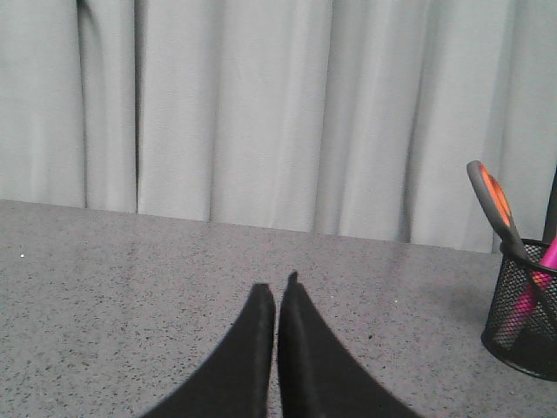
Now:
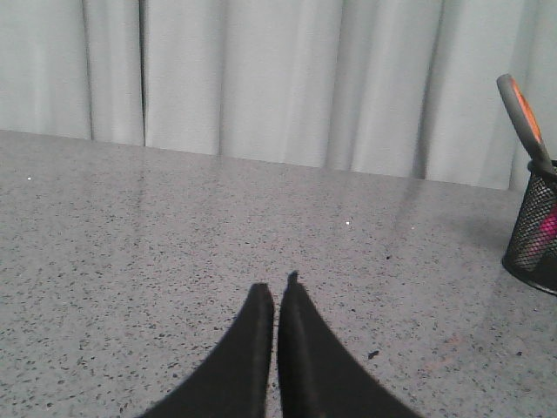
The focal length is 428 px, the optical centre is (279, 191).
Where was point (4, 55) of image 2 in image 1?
[4, 129]
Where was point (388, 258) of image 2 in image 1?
[370, 337]
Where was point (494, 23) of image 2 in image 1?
[468, 98]
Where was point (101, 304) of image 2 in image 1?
[86, 400]
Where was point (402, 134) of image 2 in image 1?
[386, 200]
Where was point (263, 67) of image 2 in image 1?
[252, 138]
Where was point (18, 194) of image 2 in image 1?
[11, 274]
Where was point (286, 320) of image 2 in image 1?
on the gripper
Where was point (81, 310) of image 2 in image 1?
[67, 408]
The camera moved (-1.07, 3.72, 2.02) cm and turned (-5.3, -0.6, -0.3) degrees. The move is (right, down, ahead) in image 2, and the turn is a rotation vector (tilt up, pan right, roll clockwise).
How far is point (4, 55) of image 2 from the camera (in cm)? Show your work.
Same point in image 1: (4, 129)
Lens distortion: small
Without the rotation = (4, 129) rotated by (5.3, 0.6, 0.3) degrees = (6, 87)
Parallax in y = 87 - 55 = 32 px
Pixels from centre = 87 - 191 = -104 px
Depth = (focal length * move down - pixels from centre * move ahead) / parallax = (428 * 3.72 - (-104) * 2.02) / 32 = (1592.16 - (-210.08)) / 32 = 1802.24 / 32 = 56.3 cm
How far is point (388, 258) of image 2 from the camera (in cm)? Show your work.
Same point in image 1: (370, 337)
Lens distortion: small
Without the rotation = (370, 337) rotated by (5.3, 0.6, 0.3) degrees = (372, 295)
Parallax in y = 295 - 258 = 37 px
Pixels from centre = 295 - 191 = 104 px
Depth = (focal length * move down - pixels from centre * move ahead) / parallax = (428 * 3.72 - 104 * 2.02) / 37 = (1592.16 - 210.08) / 37 = 1382.08 / 37 = 37.4 cm
